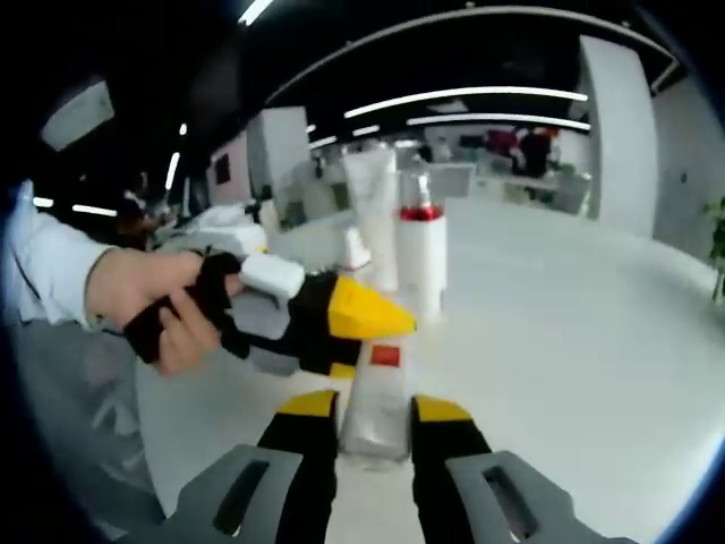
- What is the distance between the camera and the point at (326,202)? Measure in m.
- 3.472 m
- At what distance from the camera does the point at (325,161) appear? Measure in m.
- 3.947 m
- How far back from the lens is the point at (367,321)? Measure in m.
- 0.122 m
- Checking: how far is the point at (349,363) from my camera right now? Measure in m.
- 0.138 m
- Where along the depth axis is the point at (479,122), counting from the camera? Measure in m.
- 3.138 m
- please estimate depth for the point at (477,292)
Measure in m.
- 0.309 m
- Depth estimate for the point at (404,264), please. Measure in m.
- 0.245 m
